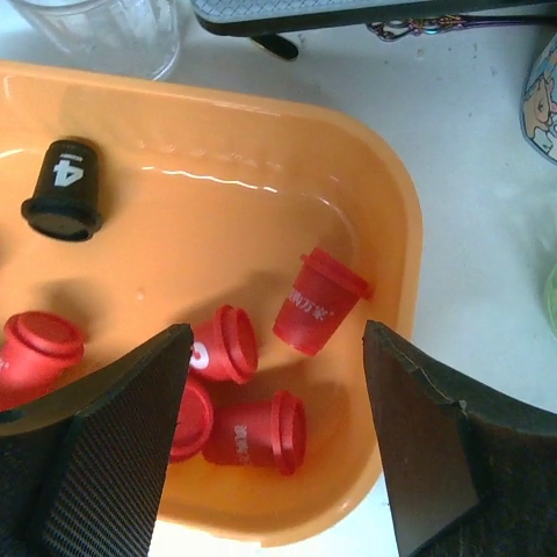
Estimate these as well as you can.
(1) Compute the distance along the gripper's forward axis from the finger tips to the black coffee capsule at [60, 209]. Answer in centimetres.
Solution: 7.7 cm or so.
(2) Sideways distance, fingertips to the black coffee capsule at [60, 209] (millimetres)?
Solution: Roughly 93 mm left for the black coffee capsule at [60, 209].
